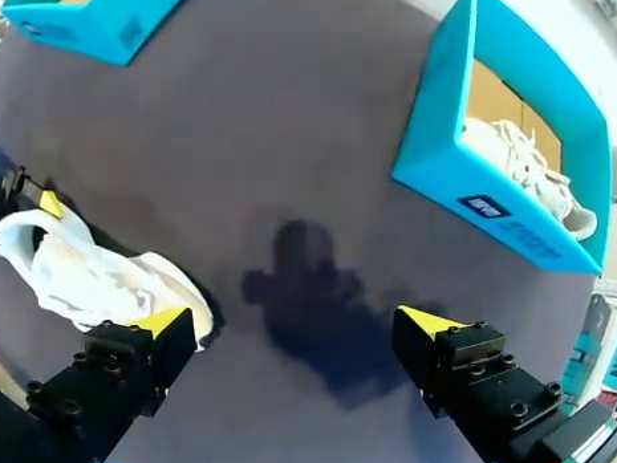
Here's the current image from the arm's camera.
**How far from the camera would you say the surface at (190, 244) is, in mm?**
307 millimeters

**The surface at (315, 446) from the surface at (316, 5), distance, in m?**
0.665 meters

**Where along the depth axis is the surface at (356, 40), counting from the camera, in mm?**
334 millimeters

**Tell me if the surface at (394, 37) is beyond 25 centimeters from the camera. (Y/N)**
Y

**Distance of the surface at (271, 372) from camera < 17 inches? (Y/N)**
Y

